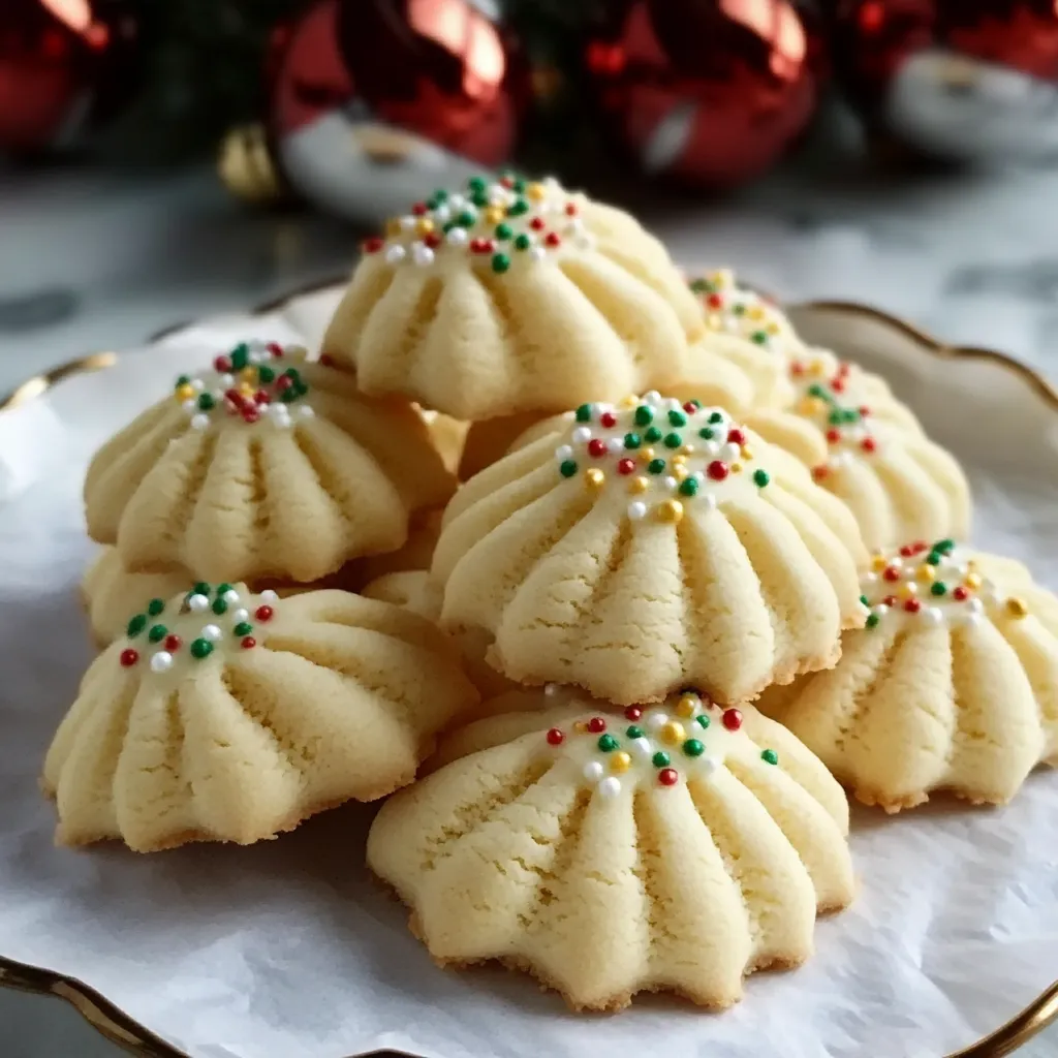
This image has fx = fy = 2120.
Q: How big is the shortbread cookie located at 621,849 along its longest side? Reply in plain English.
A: About 50 mm.
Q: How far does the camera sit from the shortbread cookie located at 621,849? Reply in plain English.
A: I'd estimate 219 mm.
